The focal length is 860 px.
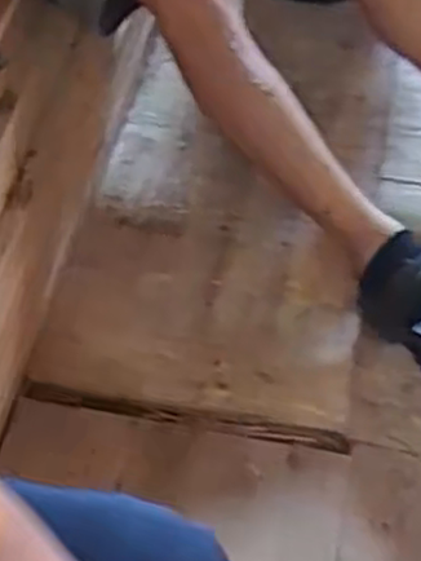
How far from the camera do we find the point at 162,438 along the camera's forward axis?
99.5cm

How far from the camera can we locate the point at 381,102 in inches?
54.28

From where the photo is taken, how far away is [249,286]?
1.142 metres

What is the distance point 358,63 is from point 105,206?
0.463 meters

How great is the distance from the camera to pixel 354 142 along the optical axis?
1344 mm

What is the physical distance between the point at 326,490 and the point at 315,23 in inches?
32.58

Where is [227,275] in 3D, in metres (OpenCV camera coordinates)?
(0.023, -0.005, 1.152)

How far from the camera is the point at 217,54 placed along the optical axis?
1.031 metres

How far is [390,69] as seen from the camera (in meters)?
1.391

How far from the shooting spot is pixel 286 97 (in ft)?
3.342

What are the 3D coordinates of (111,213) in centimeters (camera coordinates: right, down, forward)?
(-14.5, -9.6, 126.8)

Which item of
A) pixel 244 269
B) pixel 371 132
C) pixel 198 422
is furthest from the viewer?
pixel 371 132

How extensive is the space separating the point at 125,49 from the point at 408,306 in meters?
0.678

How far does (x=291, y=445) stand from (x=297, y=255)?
297 mm

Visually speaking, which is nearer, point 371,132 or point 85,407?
point 85,407

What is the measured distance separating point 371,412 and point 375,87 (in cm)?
60.0

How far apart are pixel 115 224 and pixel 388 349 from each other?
43.4 cm

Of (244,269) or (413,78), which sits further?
(413,78)

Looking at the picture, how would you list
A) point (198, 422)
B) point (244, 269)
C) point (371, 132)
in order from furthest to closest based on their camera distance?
point (371, 132) → point (244, 269) → point (198, 422)

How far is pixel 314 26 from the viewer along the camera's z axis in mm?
1447

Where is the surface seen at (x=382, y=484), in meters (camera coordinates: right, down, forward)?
(0.189, 0.223, 0.941)

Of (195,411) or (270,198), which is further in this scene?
(270,198)

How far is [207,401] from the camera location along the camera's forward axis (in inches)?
40.08
